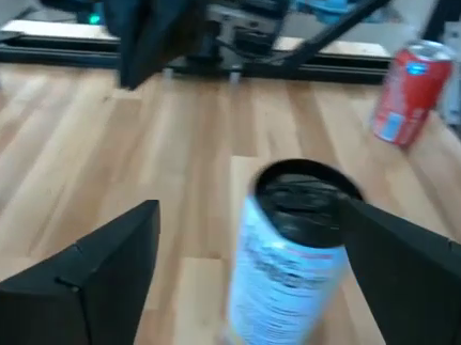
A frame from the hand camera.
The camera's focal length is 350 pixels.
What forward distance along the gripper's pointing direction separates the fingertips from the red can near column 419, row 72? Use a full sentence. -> Along where the gripper points, the separation between its tips and the red can near column 419, row 72 is 29.8 cm.
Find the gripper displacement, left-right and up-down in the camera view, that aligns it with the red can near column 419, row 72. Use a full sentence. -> Relative to where the gripper currently aims, the red can near column 419, row 72 lies 21.1 cm right and 1.2 cm up.
